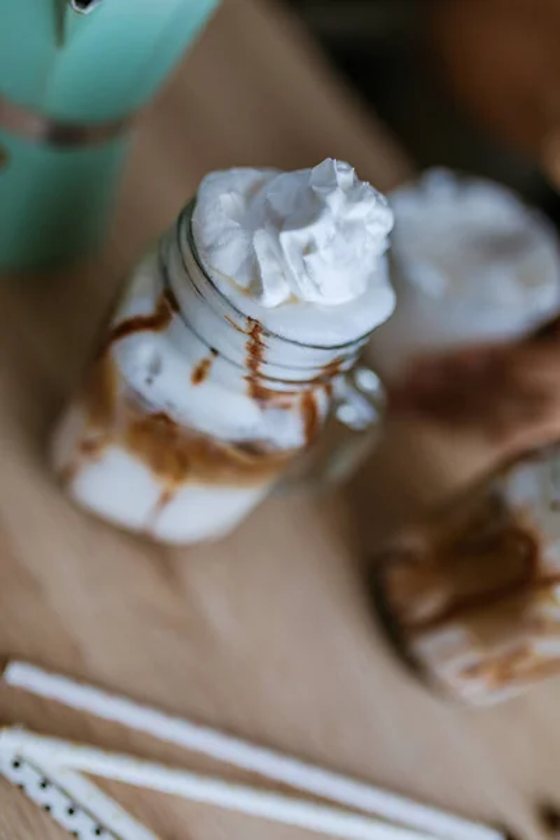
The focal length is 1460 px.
Question: What's the end-to-end length of the whipped cream swirl near (293, 233)?
Answer: About 6.5cm

